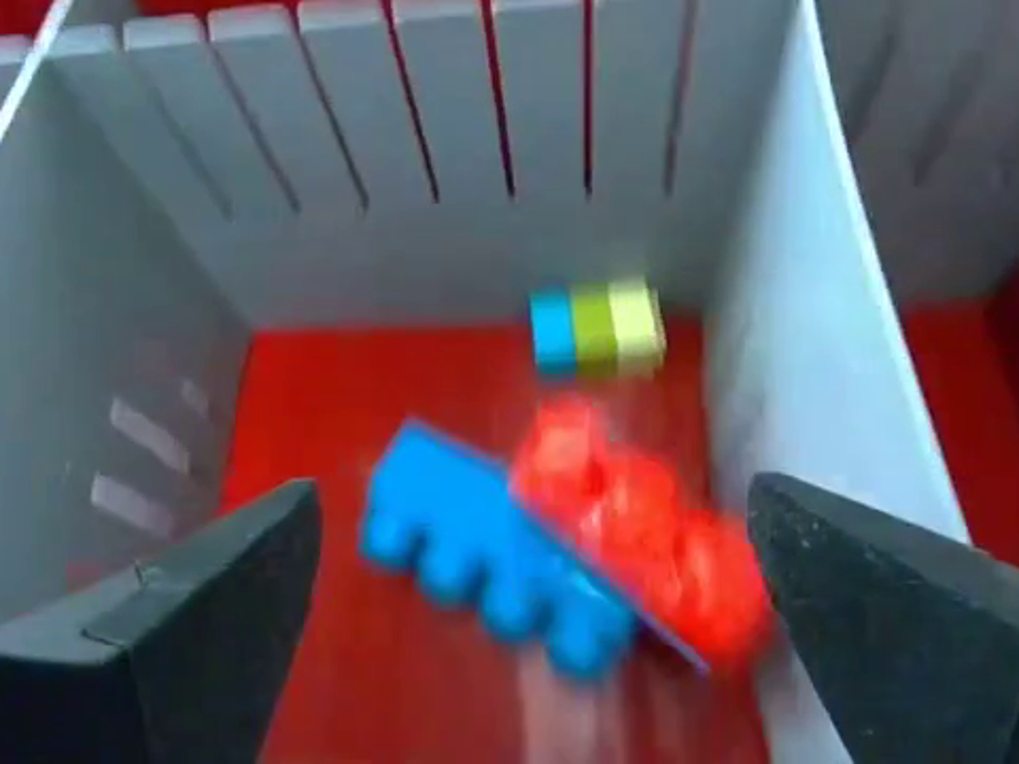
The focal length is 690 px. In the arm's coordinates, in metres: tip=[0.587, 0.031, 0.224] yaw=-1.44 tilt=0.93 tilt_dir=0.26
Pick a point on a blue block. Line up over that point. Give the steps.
Blue block: at (485, 557)
Spot straight below the gripper: (589, 696)
Error right in the picture: about -0.035 m
Error up in the picture: about 0.047 m
Picture right, in the arm's axes = (cos(yaw), sin(yaw)) = (cos(-1.44), sin(-1.44)) = (0.130, -0.991)
Picture up, in the arm's axes = (-sin(yaw), cos(yaw)) = (0.991, 0.130)
Move = error right * picture right + error up * picture up = -0.035 * (0.130, -0.991) + 0.047 * (0.991, 0.130) = (0.042, 0.041) m
Goal = tip + move = (0.587, 0.031) + (0.042, 0.041) = (0.629, 0.072) m
Length of the move = sqrt(0.042^2 + 0.041^2) = 0.059 m
Lined up before the move (within 0.02 m)? 0.059 >= 0.02, so no
